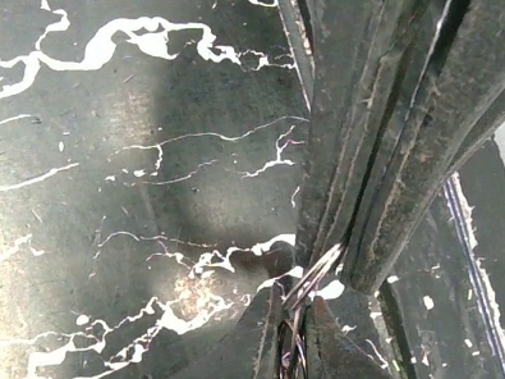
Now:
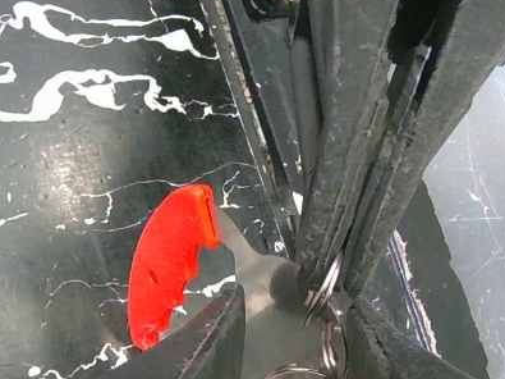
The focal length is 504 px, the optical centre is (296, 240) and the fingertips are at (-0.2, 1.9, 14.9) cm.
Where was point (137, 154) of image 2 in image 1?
[189, 106]
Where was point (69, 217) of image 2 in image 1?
[119, 168]
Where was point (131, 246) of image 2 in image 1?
[179, 200]
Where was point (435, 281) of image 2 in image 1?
[502, 250]
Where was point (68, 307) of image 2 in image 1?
[116, 259]
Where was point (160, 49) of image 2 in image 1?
out of view
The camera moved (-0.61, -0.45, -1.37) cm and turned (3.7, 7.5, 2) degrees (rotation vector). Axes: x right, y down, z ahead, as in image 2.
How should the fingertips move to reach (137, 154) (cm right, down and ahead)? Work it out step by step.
Match in image 1: (189, 106)
Lens distortion: small
Without the rotation = (189, 106) rotated by (-3.7, -7.5, -2) degrees = (116, 141)
Shift in x = 116 - 137 = -21 px
Pixels from centre = 116 - 296 = -180 px
Depth = (focal length · move right - pixels from centre · move ahead) / shift = (504 · (-0.61) - (-180) · (-1.37)) / (-21) = (-307.44 - 246.6) / (-21) = -554.04 / (-21) = 26.4 cm
Right of the camera = (x - centre x) · depth / focal length = (137 - 296) · 26.4 / 504 = -8.3 cm
Down from the camera = (y - centre y) · depth / focal length = (154 - 240) · 26.4 / 504 = -4.5 cm
Offset = (right, down, depth) - fingertips = (-8.3, -4.5, 26.4) - (-0.2, 1.9, 14.9) = (-8.1, -6.4, 11.5) cm
Is that point where the fingertips would close? no
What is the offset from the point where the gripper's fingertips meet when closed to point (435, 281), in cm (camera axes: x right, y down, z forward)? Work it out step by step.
Match in image 1: (502, 250)
Lens distortion: small
Without the rotation = (502, 250) rotated by (-3.7, -7.5, -2) degrees = (430, 276)
Shift in x = 430 - 435 = -5 px, too small to triangulate
Estimated depth ≈ 35.9 cm
Right of the camera = (x - centre x) · depth / focal length = (435 - 296) · 35.9 / 504 = 9.9 cm
Down from the camera = (y - centre y) · depth / focal length = (281 - 240) · 35.9 / 504 = 2.9 cm
Offset = (right, down, depth) - fingertips = (9.9, 2.9, 35.9) - (-0.2, 1.9, 14.9) = (10.1, 1.0, 21.0) cm
Is that point where the fingertips would close? no
